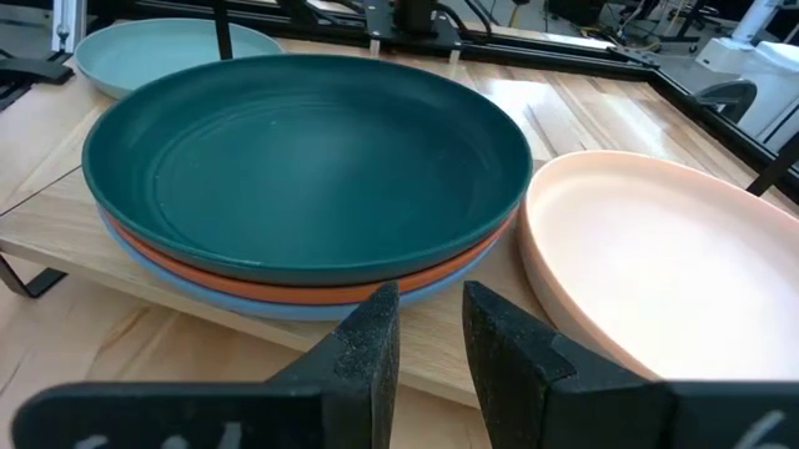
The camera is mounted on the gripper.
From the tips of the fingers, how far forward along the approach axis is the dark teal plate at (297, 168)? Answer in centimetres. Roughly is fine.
about 13 cm
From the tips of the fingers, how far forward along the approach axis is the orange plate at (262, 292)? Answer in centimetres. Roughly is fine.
about 2 cm
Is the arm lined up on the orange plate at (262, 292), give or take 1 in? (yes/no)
no
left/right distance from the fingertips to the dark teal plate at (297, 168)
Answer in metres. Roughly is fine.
left 0.07 m
